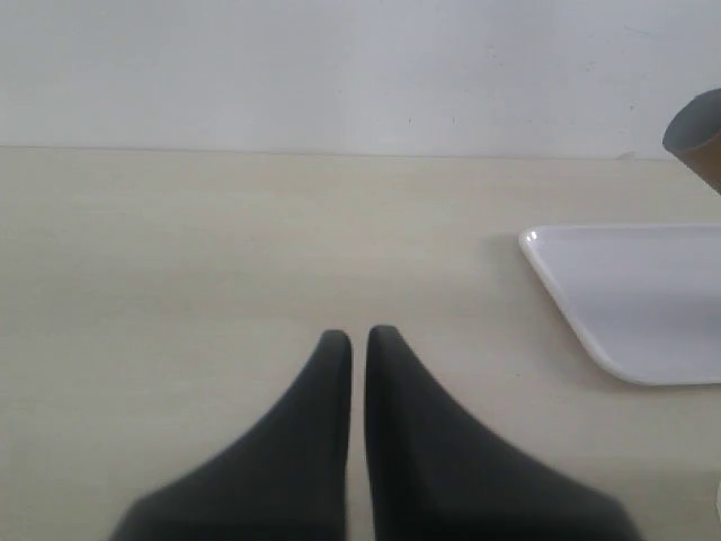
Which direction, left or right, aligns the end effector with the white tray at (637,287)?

Right.

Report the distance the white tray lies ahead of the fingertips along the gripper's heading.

0.312 m.

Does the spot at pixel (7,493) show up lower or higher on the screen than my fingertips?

Lower.

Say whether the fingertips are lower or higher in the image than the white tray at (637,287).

Lower.

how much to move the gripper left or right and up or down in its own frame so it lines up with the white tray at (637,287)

Right 0.224 m, then down 0.119 m.

